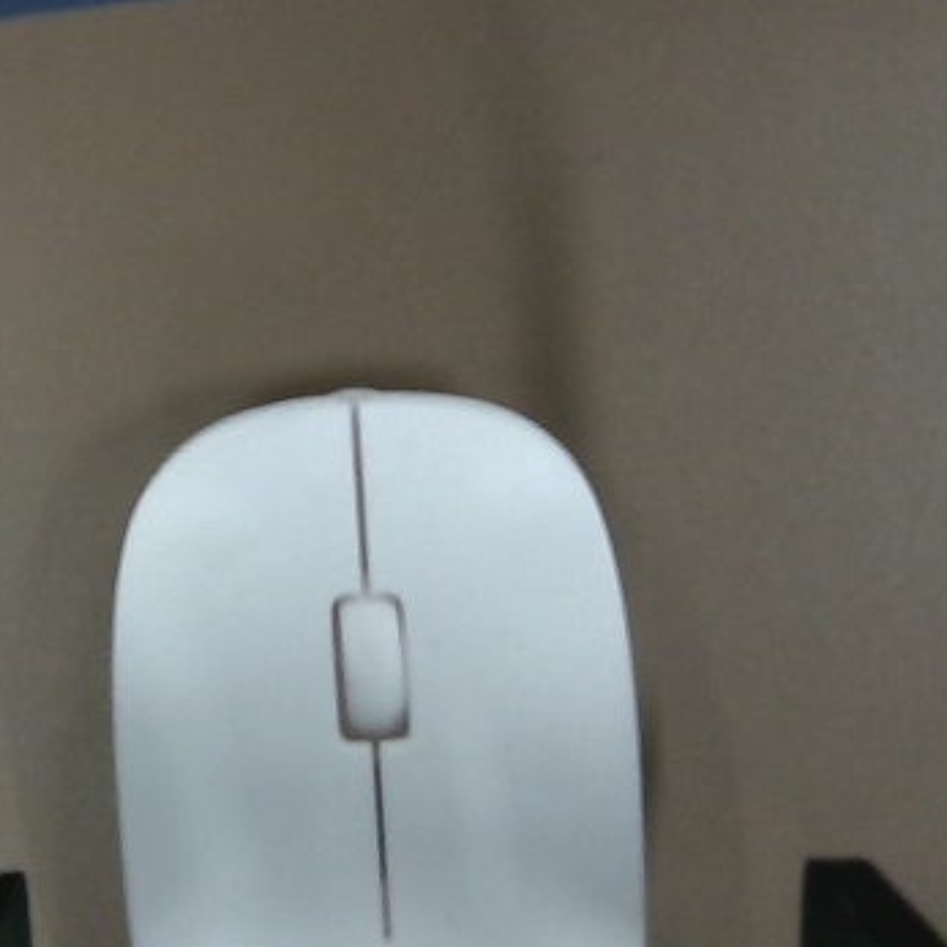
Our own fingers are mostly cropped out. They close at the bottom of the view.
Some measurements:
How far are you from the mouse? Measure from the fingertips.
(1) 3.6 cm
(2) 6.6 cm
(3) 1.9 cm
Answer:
(1)
